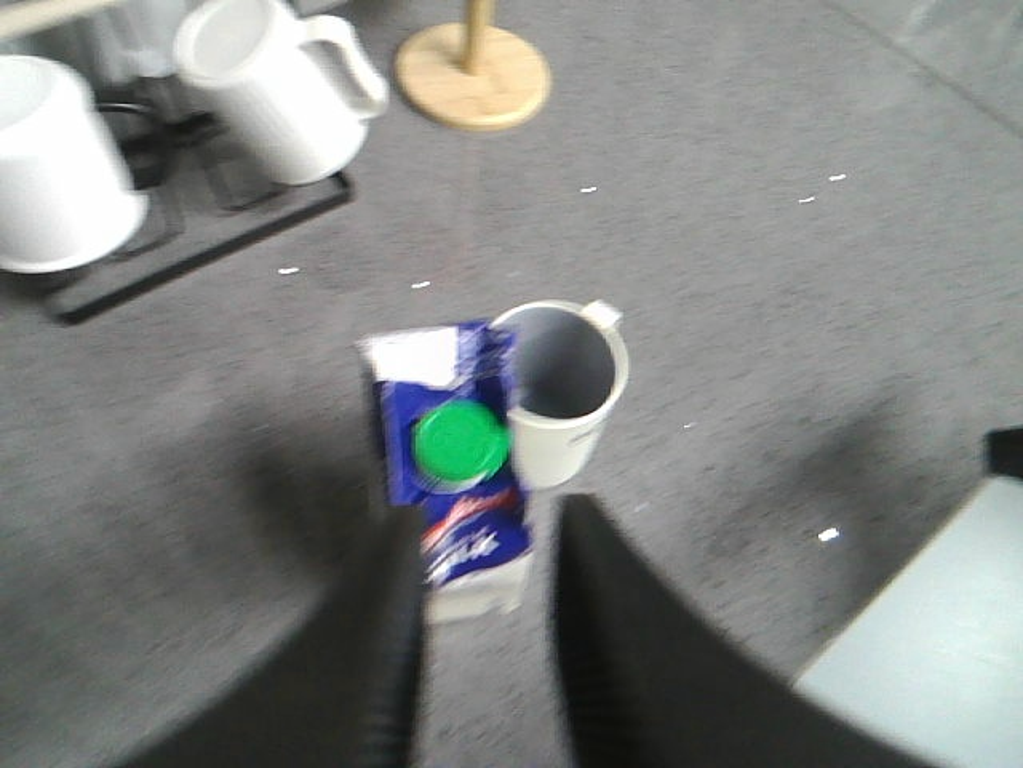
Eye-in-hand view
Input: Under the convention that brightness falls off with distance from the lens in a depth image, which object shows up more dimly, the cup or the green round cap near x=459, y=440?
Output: The cup
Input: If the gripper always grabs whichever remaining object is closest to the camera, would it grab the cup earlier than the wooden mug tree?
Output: Yes
